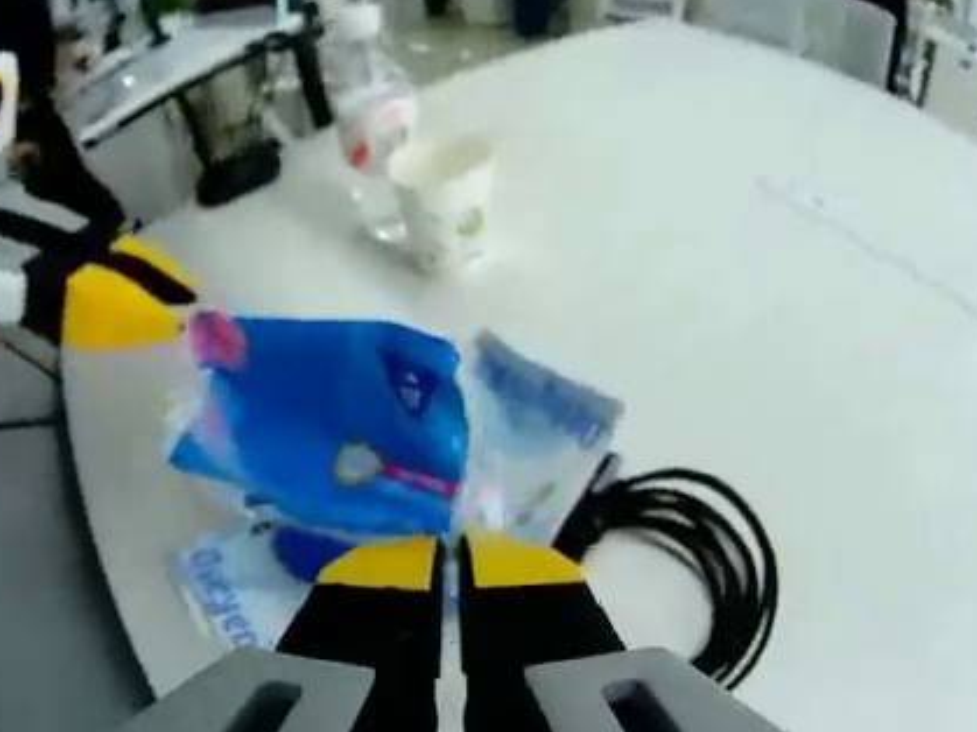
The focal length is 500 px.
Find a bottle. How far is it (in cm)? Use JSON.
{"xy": [374, 92], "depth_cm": 29.5}
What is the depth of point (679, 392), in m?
0.240
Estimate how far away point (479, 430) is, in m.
0.235
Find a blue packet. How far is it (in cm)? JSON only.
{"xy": [332, 418], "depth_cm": 14.0}
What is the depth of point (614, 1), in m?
2.329
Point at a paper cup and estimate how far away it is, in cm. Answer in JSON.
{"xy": [455, 206], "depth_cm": 29.0}
